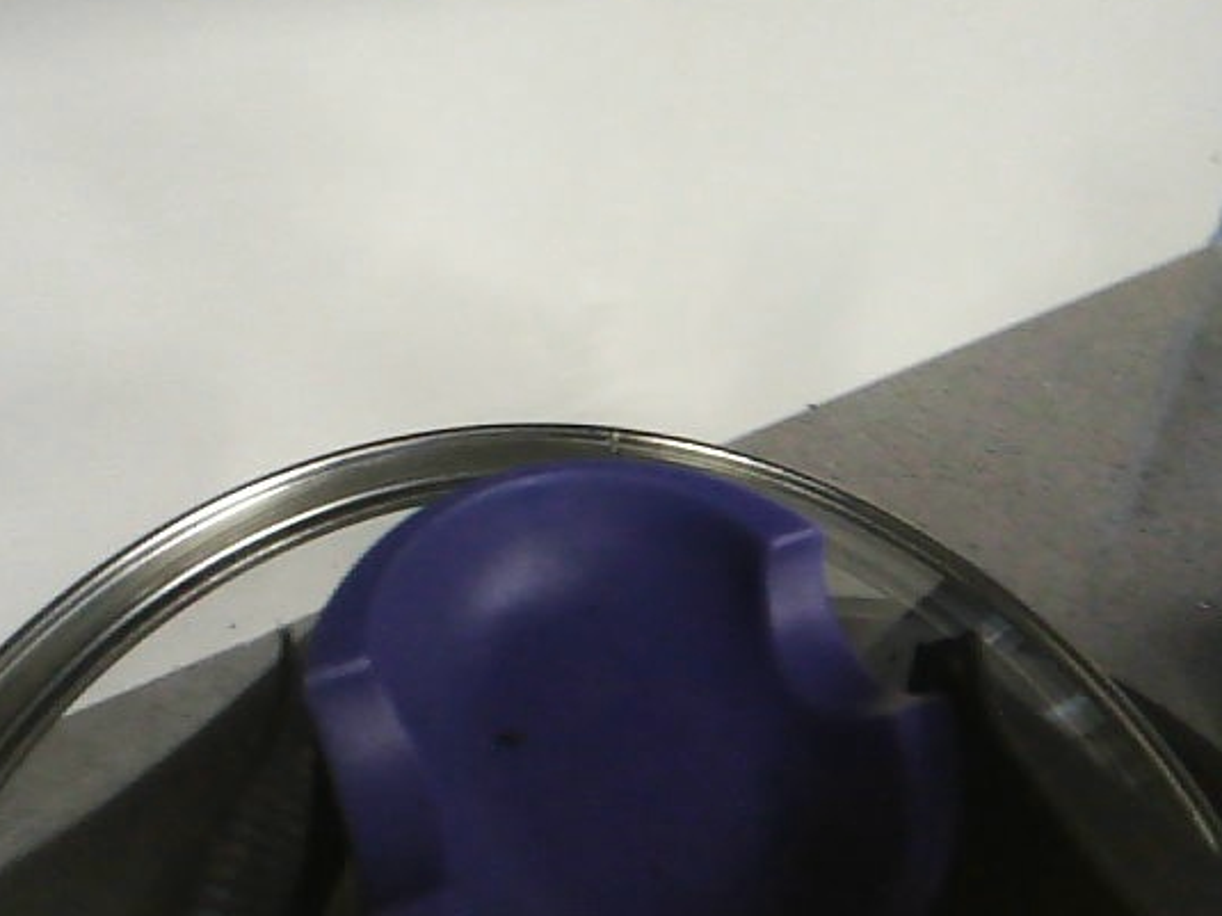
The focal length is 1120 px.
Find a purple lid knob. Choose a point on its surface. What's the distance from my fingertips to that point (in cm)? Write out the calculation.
Where the fingertips would meet: pixel (634, 715), depth: about 11.6 cm
Purple lid knob: pixel (624, 766), depth: about 11.0 cm
Forward = object depth - fingertip depth = 11.0 - 11.6 = -0.6 cm
Right of the fingertips: about -0.1 cm
Down from the fingertips: about 0.3 cm
Straight-line distance = sqrt(forward^2 + right^2 + down^2) = sqrt((-0.6)^2 + (-0.1)^2 + 0.3^2) = 0.7 cm
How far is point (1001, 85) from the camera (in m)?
0.535
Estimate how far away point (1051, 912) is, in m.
0.092
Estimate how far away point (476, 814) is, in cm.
10.4
